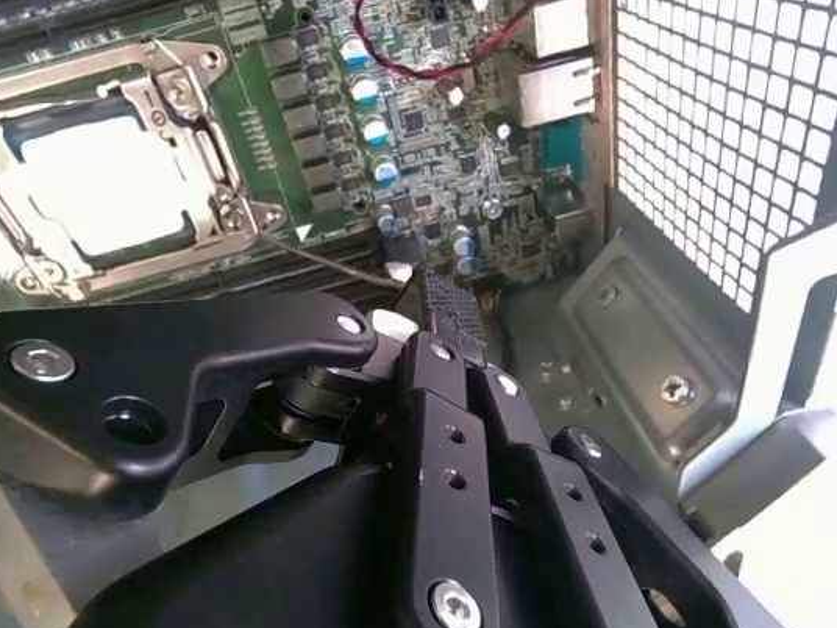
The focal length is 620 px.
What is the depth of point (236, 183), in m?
0.215
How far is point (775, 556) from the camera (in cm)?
14.2
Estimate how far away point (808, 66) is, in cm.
10.8
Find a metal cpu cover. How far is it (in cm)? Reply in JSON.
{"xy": [96, 157], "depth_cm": 19.9}
